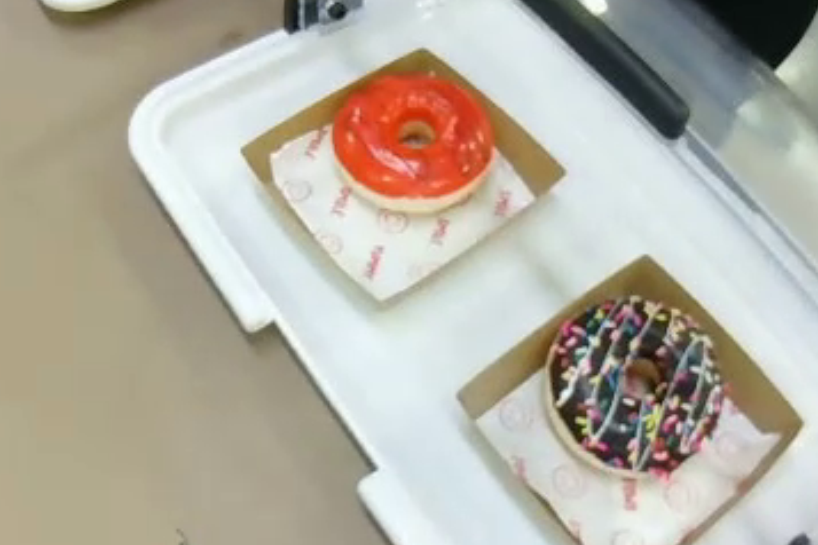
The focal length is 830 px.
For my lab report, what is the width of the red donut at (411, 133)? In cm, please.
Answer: Probably around 9.2 cm.
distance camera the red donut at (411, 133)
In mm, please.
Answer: It's 481 mm away.
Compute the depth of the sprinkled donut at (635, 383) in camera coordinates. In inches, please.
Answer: I'd estimate 15.8 in.
